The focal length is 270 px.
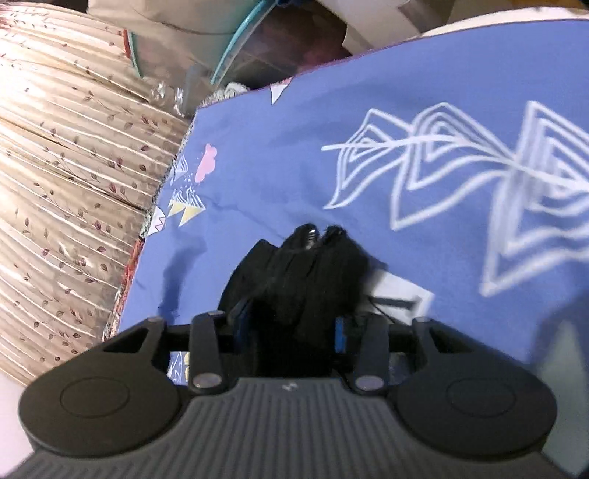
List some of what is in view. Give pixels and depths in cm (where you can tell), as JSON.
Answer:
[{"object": "pants", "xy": [316, 265]}, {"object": "beige leaf-print curtain", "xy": [55, 184], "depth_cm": 97.9}, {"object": "bedsheet", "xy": [294, 147], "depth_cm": 27.4}]

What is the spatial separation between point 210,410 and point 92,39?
1.689 metres

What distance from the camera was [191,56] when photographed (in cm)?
53.8

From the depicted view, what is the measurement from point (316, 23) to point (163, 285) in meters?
0.578

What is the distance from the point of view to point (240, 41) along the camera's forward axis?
39.8cm

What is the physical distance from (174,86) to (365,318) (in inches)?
52.53

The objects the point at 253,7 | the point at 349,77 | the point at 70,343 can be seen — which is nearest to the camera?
the point at 349,77

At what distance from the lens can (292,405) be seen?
0.049 metres

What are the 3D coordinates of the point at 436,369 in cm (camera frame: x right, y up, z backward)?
(3.7, -3.3, -5.6)

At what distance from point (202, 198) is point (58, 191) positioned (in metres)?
1.077

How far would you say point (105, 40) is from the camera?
904 mm

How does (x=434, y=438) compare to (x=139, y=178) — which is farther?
(x=139, y=178)

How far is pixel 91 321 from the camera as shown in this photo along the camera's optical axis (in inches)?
45.84

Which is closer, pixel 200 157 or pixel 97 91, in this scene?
pixel 200 157

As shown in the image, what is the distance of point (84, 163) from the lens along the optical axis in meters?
1.040

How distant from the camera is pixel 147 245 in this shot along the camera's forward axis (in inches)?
24.67

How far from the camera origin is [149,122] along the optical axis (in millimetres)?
1150

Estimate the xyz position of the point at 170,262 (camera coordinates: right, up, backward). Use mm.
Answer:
(-246, -54, -540)
